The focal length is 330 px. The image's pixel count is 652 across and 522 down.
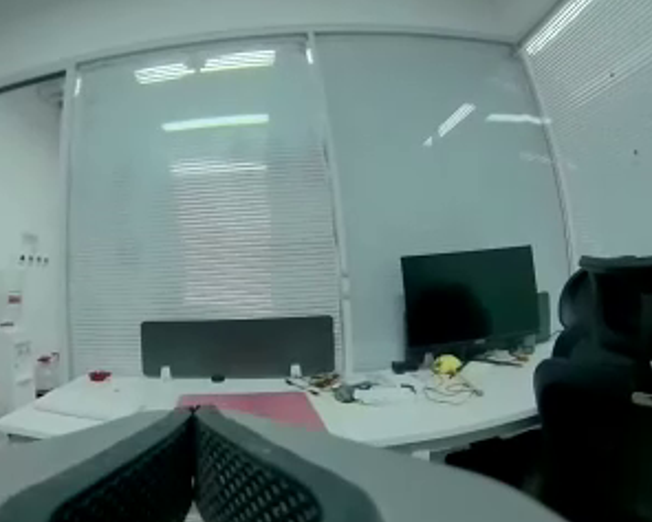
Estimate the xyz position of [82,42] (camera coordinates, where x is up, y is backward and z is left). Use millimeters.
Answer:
(1167, -1194, 1167)

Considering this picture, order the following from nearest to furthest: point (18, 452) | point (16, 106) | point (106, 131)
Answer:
point (18, 452)
point (106, 131)
point (16, 106)

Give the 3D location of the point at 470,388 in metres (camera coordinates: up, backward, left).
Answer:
(-0.412, -1.114, -0.491)

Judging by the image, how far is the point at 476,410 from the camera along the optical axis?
0.950 m

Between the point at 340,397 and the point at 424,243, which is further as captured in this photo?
the point at 424,243

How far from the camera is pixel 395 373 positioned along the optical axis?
1285 millimetres

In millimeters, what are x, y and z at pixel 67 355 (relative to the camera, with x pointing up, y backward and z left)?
(-440, -1105, 1070)

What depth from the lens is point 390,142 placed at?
5.028 ft

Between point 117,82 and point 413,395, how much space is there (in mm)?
1816

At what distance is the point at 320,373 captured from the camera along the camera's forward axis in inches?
52.77

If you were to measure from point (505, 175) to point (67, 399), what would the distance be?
2096 mm

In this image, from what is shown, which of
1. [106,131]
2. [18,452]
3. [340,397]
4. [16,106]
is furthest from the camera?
[16,106]

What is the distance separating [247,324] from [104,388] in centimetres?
61.1

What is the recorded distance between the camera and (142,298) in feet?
4.012

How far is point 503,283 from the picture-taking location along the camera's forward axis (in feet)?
4.606

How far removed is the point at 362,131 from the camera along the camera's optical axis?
150.6 centimetres

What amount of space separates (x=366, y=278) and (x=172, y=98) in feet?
3.916

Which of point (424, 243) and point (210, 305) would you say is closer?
point (210, 305)

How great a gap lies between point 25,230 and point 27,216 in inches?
4.75

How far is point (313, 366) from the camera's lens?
1.336 metres

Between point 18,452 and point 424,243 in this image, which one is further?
point 424,243

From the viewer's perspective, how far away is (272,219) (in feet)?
4.530

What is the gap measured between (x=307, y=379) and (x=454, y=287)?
671 mm
